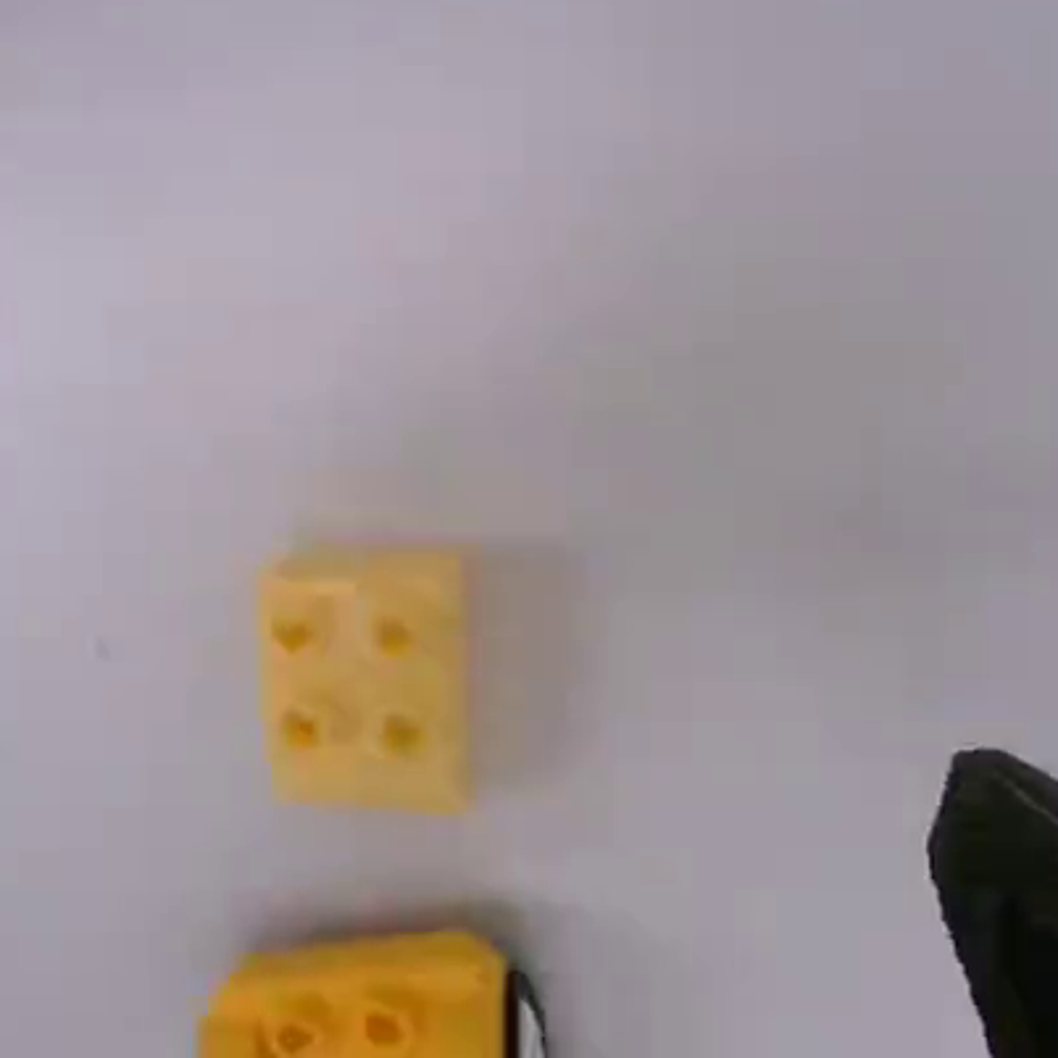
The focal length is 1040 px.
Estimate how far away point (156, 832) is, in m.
0.200
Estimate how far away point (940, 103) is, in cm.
15.6
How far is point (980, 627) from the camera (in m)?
0.168
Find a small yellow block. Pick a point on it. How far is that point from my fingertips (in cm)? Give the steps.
Where the fingertips would meet: pixel (450, 817), depth ~ 9.5 cm
Small yellow block: pixel (364, 685), depth ~ 16.9 cm
Forward = object depth - fingertip depth = 16.9 - 9.5 = 7.4 cm
Right of the fingertips ~ -1.3 cm
Down from the fingertips ~ 0.6 cm
Total distance = sqrt(forward**2 + right**2 + down**2) = sqrt(7.4**2 + (-1.3)**2 + 0.6**2) = 7.5 cm
